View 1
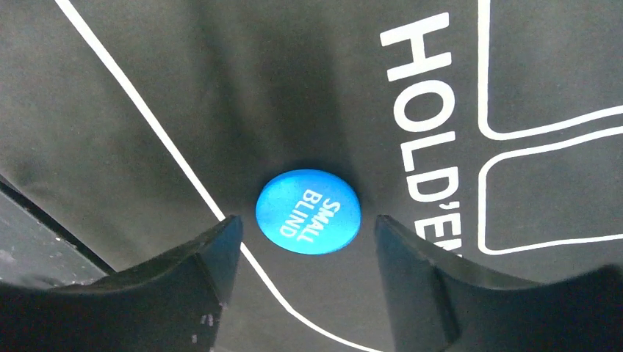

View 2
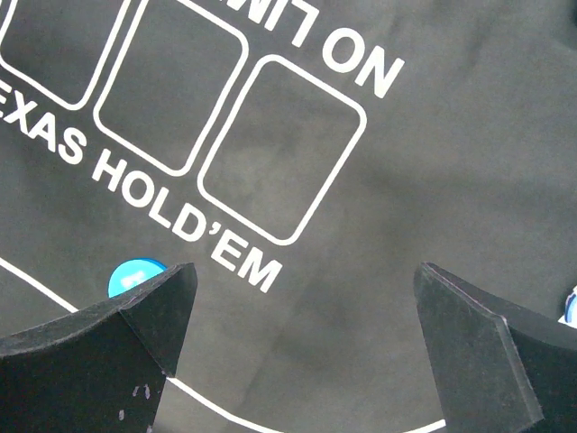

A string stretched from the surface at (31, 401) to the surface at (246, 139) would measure 0.183m.
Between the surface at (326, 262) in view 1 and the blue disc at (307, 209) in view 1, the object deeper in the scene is the surface at (326, 262) in view 1.
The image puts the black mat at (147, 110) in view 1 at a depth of 0.125m.
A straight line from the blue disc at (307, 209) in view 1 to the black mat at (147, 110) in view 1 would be 0.079m long.
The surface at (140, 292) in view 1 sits 0.068m from the camera.
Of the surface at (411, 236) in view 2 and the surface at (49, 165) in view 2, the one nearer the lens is the surface at (411, 236) in view 2.
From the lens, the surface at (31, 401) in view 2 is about 0.066m away.
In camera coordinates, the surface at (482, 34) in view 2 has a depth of 0.194m.
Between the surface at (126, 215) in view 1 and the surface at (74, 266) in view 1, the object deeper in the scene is the surface at (74, 266) in view 1.
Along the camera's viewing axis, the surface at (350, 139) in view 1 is 0.131m out.
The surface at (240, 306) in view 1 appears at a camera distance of 0.221m.
